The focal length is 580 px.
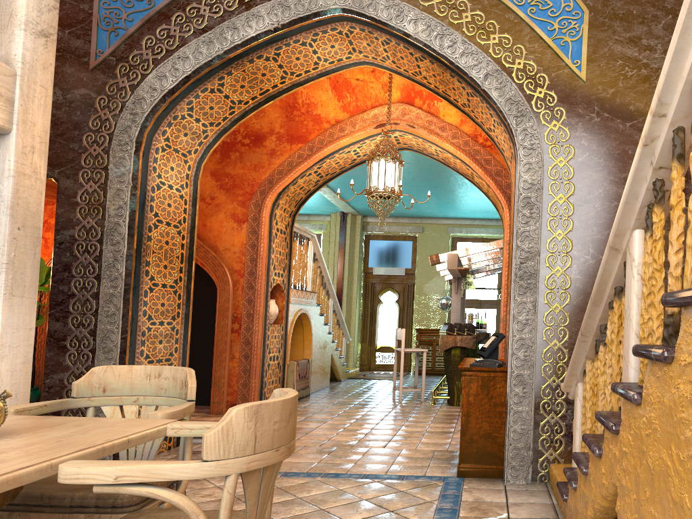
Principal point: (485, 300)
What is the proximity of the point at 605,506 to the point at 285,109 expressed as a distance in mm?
7763

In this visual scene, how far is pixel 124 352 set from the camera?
5.39m

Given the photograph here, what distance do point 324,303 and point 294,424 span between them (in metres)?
10.4

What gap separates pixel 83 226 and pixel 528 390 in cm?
449

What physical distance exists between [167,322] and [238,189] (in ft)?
10.7

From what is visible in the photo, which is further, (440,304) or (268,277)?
(440,304)

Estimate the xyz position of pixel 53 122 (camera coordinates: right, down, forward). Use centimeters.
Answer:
(-414, -170, 548)

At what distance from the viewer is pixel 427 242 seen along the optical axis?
54.0ft

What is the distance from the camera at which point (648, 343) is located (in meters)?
2.59

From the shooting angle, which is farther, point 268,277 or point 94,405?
point 268,277

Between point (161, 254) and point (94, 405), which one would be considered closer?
point (94, 405)

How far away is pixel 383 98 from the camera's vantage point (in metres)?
8.51

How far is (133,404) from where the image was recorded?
3.12 m

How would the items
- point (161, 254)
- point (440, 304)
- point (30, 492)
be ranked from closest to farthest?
point (30, 492)
point (161, 254)
point (440, 304)

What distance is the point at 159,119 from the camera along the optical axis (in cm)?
556

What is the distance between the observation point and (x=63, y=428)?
221 centimetres

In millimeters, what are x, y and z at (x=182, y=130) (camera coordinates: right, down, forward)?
(-3159, -1757, 5949)

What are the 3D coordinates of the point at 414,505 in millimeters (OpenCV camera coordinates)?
(-527, 1622, 4554)

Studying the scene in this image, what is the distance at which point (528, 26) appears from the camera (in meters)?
5.50

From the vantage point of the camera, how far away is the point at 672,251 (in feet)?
7.27

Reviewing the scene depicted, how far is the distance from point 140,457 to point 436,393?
8043 millimetres

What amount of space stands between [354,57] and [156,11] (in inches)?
75.3

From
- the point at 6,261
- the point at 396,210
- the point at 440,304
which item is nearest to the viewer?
the point at 6,261
